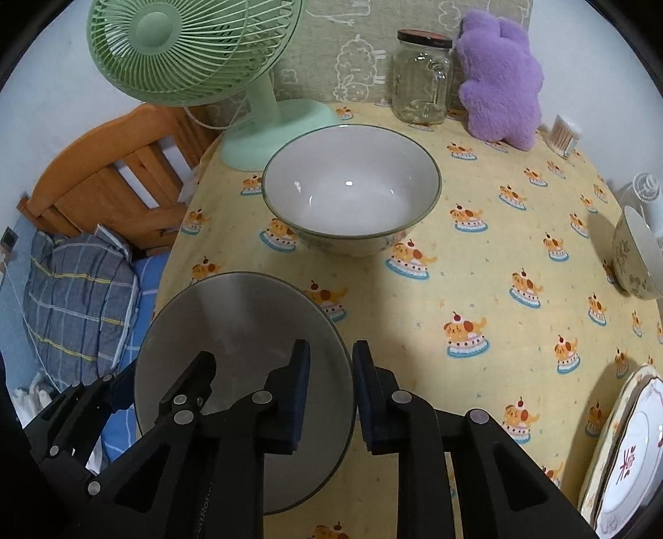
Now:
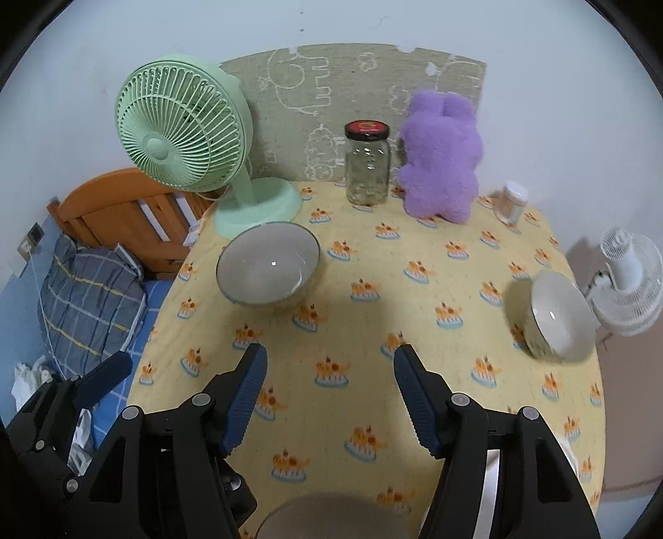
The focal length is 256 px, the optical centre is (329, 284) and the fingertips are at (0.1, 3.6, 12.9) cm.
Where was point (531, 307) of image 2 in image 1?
[633, 238]
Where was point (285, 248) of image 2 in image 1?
[366, 159]
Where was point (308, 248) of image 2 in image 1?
[404, 157]
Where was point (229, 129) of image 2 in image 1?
out of view
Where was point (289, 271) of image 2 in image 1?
[377, 192]
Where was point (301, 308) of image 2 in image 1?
[395, 246]
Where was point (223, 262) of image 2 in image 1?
[271, 176]
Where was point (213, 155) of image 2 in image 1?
[247, 26]
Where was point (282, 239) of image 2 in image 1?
[356, 147]
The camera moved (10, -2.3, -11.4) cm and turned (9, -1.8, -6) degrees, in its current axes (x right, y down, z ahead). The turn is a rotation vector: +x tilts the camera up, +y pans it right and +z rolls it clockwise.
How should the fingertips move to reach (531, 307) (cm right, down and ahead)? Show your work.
Match in image 1: (633, 238)
Lens distortion: too large to triangulate
Depth by eye ≈ 21.8 cm
Right of the camera ≈ 22.5 cm
Down from the camera ≈ 2.6 cm
From the fingertips = (right, down, depth) - fingertips = (22.5, 2.6, 21.8) - (0.1, 3.6, 12.9) = (22.4, -1.0, 8.9) cm
If I closed now, would that point be between the fingertips? no
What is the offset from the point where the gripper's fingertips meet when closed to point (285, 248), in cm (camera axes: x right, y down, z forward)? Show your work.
Match in image 1: (366, 159)
Lens distortion: small
Corrected for the turn = (366, 159) rotated by (-9, 1.8, 6) degrees = (382, 210)
Shift in x = 382 - 285 = 97 px
Pixels from centre = 382 - 329 = 53 px
Depth = (focal length * move right - pixels from centre * move ahead) / shift = (256 * 10 - 53 * (-11.4)) / 97 = (2560 - (-604.2)) / 97 = 3164.2 / 97 = 32.6 cm
Right of the camera = (x - centre x) * depth / focal length = (285 - 329) * 32.6 / 256 = -5.6 cm
Down from the camera = (y - centre y) * depth / focal length = (248 - 284) * 32.6 / 256 = -4.6 cm
From the fingertips = (right, down, depth) - fingertips = (-5.6, -4.6, 32.6) - (0.1, 3.6, 12.9) = (-5.7, -8.2, 19.7) cm
If I closed now, would that point be between the fingertips? no
